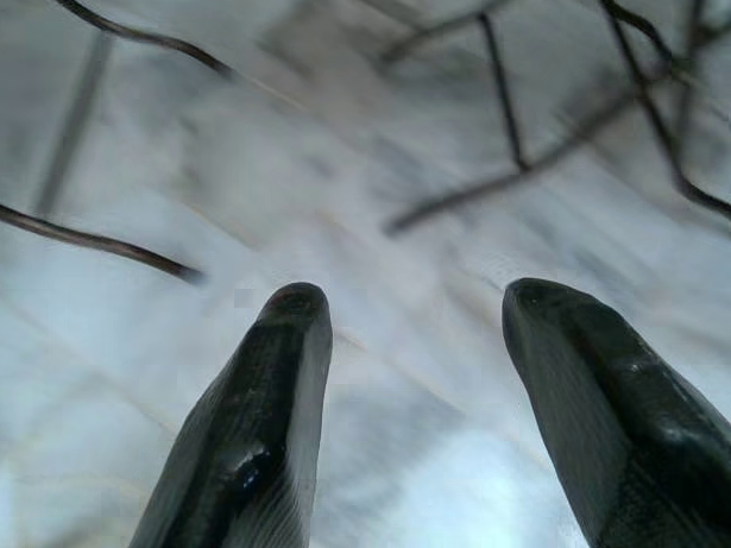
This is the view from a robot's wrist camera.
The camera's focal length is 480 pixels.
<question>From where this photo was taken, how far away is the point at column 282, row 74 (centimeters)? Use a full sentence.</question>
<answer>Along the camera's viewing axis, the point at column 282, row 74 is 94.5 cm out.</answer>
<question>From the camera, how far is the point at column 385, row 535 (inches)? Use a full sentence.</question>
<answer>The range from the camera to the point at column 385, row 535 is 24.6 in.</answer>
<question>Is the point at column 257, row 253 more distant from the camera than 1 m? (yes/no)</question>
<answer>no</answer>
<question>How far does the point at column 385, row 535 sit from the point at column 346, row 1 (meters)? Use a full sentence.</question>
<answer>The point at column 346, row 1 and the point at column 385, row 535 are 1.033 m apart.</answer>
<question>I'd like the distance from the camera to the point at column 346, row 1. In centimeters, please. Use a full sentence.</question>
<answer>Measured from the camera, the point at column 346, row 1 is 104.0 cm away.</answer>
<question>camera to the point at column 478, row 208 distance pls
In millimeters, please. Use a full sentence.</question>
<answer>Seen from the camera, the point at column 478, row 208 lies at a depth of 826 mm.</answer>
